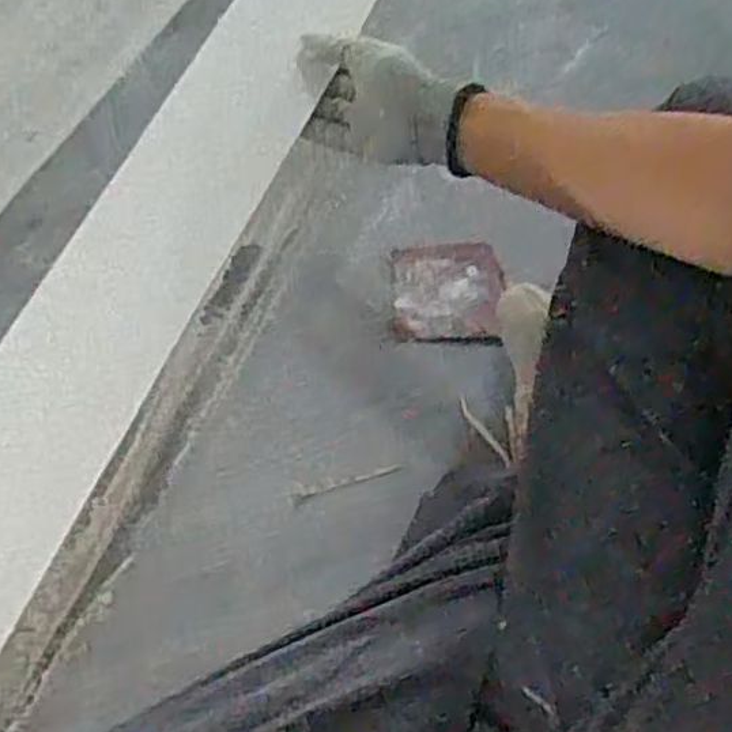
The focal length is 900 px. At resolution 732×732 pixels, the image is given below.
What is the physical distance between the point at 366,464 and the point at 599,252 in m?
0.256

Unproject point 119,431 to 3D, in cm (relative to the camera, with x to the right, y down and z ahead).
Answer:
(-17.5, 4.7, 64.5)

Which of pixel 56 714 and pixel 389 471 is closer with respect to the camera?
pixel 56 714

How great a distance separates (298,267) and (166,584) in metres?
0.330

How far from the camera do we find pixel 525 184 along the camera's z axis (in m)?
0.679

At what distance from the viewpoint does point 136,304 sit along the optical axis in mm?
661

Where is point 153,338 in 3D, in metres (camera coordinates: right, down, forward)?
(-0.155, -0.020, 0.662)

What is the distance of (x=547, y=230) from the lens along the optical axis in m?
0.858

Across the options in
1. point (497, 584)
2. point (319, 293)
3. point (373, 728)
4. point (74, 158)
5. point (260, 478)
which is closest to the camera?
point (373, 728)

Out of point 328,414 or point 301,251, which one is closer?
point 328,414

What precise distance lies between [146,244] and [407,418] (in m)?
0.261

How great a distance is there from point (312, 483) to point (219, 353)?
0.508 feet

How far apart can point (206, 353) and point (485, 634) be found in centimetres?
40.2

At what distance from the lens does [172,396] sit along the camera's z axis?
77.7 cm

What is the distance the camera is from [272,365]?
0.814m

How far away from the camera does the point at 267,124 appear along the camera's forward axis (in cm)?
74.4

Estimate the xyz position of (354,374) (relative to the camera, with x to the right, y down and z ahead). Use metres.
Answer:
(-0.010, 0.008, 0.804)

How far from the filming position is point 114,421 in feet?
2.098

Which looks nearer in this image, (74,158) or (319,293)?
(319,293)

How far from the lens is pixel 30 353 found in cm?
62.1

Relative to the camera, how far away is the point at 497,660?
1.623 ft

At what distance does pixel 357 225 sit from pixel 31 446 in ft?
1.312

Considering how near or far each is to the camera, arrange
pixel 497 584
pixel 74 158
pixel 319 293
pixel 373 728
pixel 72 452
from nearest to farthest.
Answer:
pixel 373 728 → pixel 497 584 → pixel 72 452 → pixel 319 293 → pixel 74 158
